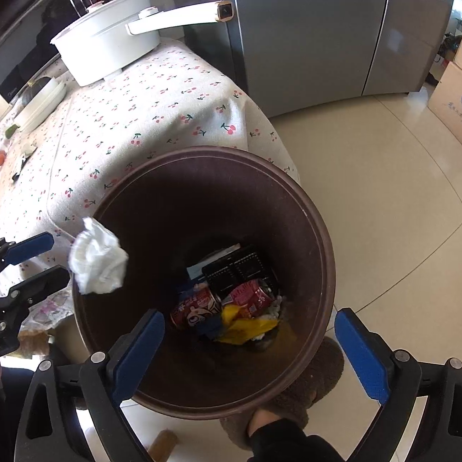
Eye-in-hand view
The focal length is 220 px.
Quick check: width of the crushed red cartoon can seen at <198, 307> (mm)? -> 47 mm
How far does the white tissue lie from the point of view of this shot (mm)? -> 166 mm
